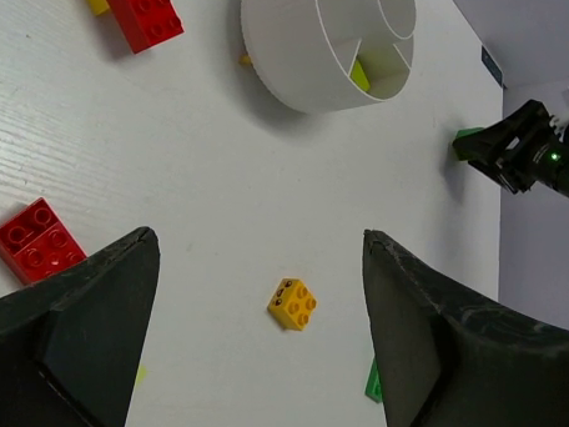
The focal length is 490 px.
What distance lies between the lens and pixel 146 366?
330mm

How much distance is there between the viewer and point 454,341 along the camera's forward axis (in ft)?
0.242

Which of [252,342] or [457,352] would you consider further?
[252,342]

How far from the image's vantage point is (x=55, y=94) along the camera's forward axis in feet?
0.946

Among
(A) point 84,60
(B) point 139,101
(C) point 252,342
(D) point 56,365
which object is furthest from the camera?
(C) point 252,342

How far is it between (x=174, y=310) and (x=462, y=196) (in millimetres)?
533

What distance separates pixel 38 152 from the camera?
28.0 centimetres

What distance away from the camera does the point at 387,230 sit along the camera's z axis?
571mm

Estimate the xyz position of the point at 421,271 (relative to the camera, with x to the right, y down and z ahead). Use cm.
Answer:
(3.0, 1.3, 10.8)

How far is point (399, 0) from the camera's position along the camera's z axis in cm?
39.2

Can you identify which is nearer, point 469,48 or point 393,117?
point 393,117

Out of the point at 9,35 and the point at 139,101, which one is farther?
the point at 139,101

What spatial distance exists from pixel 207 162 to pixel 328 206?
0.156 metres

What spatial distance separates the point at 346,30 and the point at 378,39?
0.085ft

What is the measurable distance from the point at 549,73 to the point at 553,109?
0.225 feet

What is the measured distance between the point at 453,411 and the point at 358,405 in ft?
1.545

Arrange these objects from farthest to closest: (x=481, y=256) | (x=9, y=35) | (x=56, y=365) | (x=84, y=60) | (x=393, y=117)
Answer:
(x=481, y=256)
(x=393, y=117)
(x=84, y=60)
(x=9, y=35)
(x=56, y=365)

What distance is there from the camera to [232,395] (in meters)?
0.386

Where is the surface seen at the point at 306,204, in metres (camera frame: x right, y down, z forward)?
(0.020, -0.009, 0.462)

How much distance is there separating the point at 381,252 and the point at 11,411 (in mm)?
84

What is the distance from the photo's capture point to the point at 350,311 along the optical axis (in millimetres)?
506

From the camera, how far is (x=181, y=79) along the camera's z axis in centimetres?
35.9

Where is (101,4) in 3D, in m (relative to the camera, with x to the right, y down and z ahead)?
(-0.116, -0.132, 0.299)
